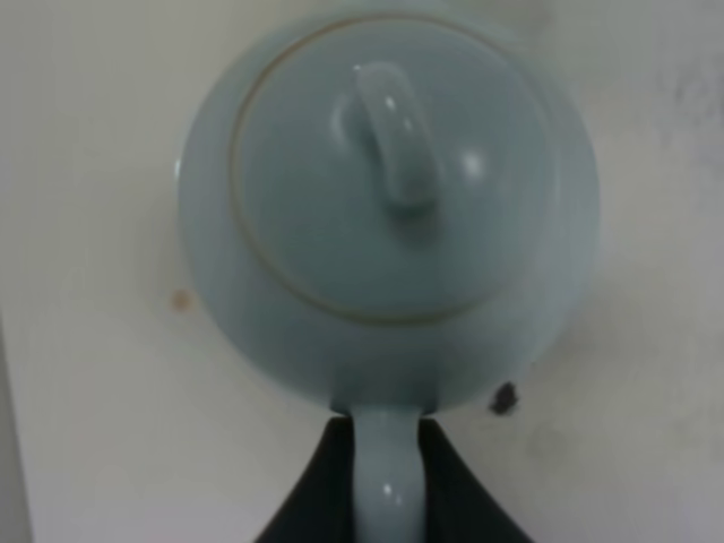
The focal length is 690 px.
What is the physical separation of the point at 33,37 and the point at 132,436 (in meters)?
0.183

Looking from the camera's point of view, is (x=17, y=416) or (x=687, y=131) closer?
(x=687, y=131)

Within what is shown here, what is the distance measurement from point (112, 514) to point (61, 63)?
21.0 cm

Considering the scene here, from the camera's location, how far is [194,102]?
0.269 metres

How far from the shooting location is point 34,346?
13.51 inches

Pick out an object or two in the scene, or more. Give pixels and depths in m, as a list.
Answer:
- white table [79,454]: 0.341 m
- small orange-brown drop [179,299]: 0.289 m

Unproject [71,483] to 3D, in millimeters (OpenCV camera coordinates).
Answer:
(-145, 108, 348)

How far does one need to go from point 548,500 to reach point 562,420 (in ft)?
0.095

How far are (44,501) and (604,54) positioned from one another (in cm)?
33.9

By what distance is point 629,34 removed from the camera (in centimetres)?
19.0

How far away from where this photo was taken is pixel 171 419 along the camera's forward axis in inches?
11.95

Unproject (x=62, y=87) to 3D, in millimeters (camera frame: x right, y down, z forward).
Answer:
(-130, -79, 302)

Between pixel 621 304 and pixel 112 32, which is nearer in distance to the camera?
pixel 621 304

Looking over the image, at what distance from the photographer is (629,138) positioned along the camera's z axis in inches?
7.67

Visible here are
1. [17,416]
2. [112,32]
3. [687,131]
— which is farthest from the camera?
[17,416]

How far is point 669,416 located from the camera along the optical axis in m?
0.203

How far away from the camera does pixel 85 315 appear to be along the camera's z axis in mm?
320

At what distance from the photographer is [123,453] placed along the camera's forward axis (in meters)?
0.324
